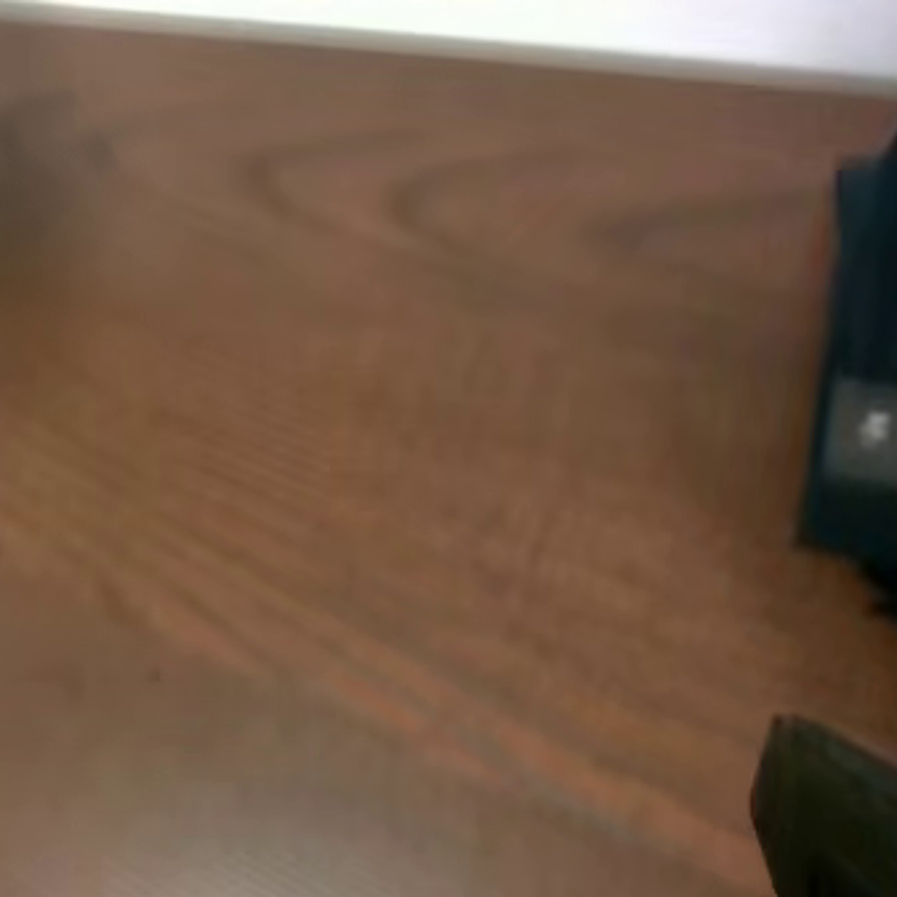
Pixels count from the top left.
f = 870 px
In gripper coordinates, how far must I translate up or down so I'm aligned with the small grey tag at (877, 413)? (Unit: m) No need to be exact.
0.03 m down
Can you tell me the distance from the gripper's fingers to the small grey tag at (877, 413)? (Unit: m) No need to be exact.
0.28 m
